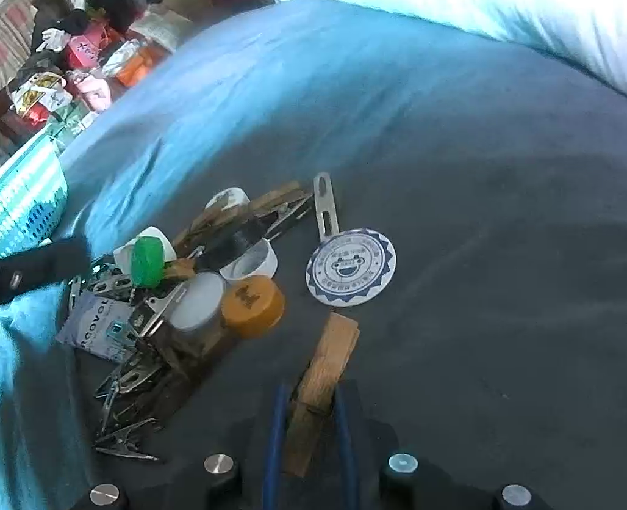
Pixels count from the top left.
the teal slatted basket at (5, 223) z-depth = 0.309 m
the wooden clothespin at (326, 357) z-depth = 0.124 m
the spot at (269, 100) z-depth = 0.392 m
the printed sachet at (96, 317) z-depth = 0.228 m
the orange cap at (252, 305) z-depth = 0.175 m
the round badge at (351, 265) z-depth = 0.181 m
